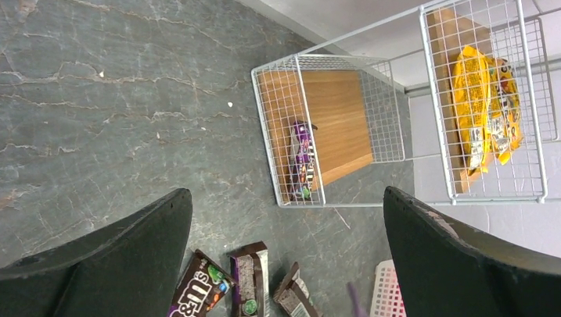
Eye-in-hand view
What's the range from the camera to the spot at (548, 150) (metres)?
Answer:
Close to 0.750 m.
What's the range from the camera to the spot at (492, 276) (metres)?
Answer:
Close to 0.067 m.
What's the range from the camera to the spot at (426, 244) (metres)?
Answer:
Close to 0.099 m.
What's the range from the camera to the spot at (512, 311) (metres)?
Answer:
Close to 0.061 m.
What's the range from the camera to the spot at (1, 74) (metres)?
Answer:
Close to 0.268 m.
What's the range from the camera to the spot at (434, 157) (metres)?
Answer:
Close to 0.904 m.
